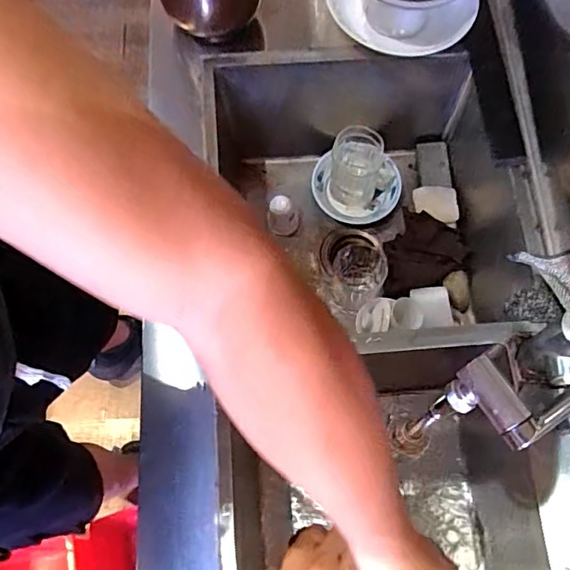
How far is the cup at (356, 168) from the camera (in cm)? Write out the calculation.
Edge pixels: (364, 126), (345, 210)
Physical span ≈ 13.9 cm
Span in pixels = √((364 − 345)² + (210 − 126)²) = 86 px
Focal length ≈ 510 px
Depth = focal length × physical span / span in pixels = 510 × 13.9 / 86 = 82.4 cm
